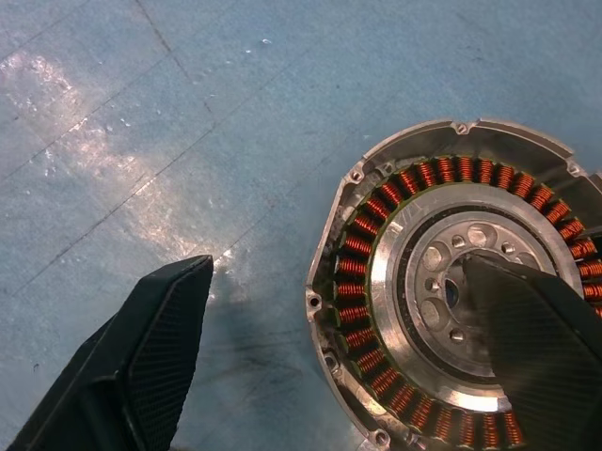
distance camera the motor housing at pixel [451, 282]
Roughly is fine. Answer: 10 cm
depth from camera for the spot at [535, 54]
Roughly is fine. Answer: 16 cm
Q: distance between the motor housing at pixel [451, 282] and the spot at [580, 301]? Roughly is fine. Answer: 4 cm
